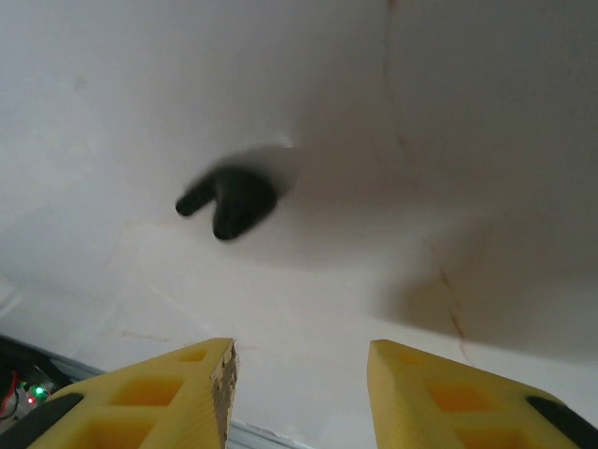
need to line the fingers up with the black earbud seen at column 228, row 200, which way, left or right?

left

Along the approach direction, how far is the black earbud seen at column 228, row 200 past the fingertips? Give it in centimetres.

0.6 centimetres

